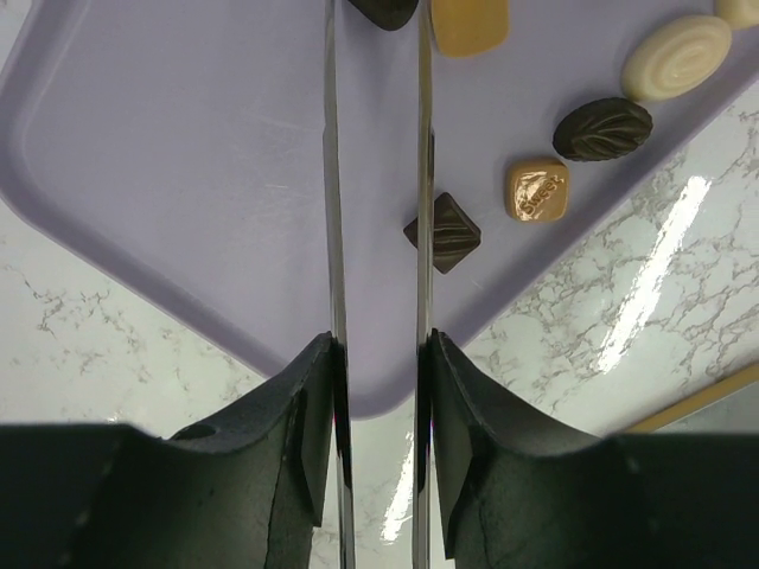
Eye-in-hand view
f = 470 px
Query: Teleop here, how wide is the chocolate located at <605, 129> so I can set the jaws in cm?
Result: 2.3 cm.
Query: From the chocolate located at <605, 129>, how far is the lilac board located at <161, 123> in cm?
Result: 18.2 cm.
